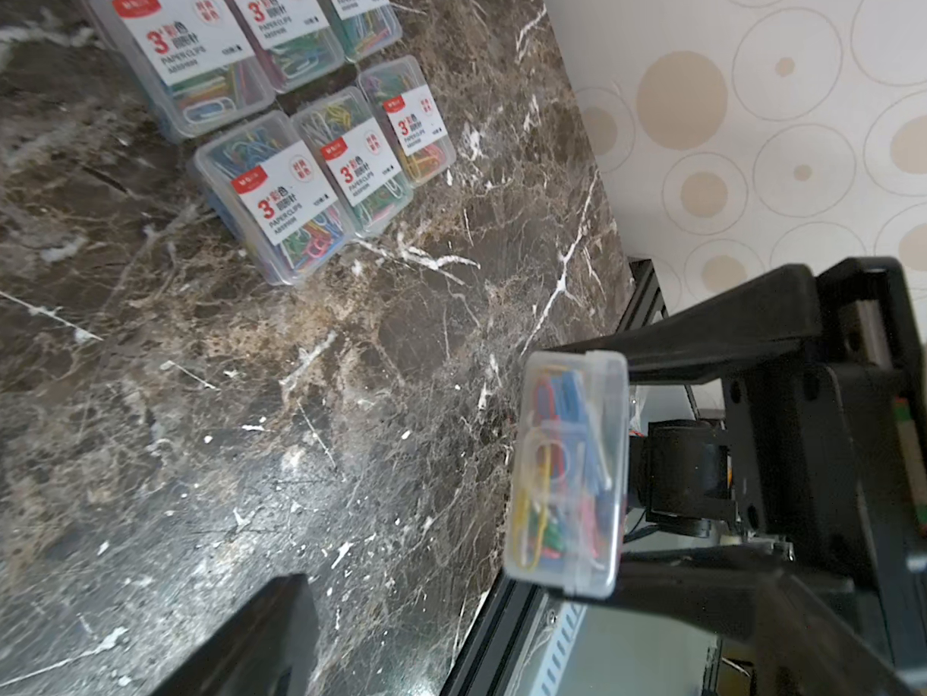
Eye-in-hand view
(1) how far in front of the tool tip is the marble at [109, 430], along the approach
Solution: Close to 4.0 inches.
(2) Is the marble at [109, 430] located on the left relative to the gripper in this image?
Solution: Yes.
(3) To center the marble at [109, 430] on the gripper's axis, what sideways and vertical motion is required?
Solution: Move 6.7 inches to the left and 1.8 inches down.
